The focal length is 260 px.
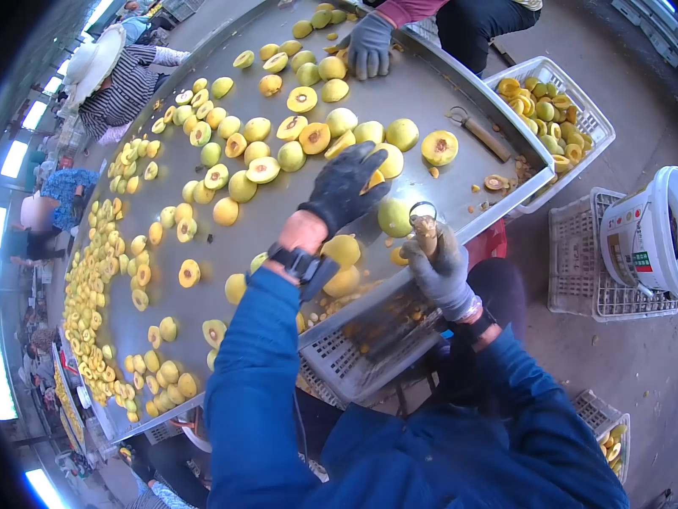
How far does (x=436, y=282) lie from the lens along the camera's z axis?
0.992ft

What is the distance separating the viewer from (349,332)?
2.732 ft

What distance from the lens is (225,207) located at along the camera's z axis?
0.526m

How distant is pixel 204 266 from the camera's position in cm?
56.4

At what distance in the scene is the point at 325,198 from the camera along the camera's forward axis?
33.2cm

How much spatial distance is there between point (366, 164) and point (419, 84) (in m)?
0.363

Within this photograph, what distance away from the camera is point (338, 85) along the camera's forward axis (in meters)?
0.470

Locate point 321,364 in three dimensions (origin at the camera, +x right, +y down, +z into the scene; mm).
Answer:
(-46, 265, 596)

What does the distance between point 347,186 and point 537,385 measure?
1.241ft

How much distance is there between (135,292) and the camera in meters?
0.608

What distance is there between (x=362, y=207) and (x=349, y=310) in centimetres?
15.9

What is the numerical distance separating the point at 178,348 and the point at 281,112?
0.670 meters

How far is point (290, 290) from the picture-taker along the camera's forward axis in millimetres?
317

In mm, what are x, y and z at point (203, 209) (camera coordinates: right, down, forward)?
(-344, -115, 590)

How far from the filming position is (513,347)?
11.32 inches

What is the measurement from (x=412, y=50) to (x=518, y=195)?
0.414m

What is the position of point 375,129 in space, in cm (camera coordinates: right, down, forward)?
(6.3, -23.0, 43.7)

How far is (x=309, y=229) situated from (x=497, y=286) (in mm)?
312
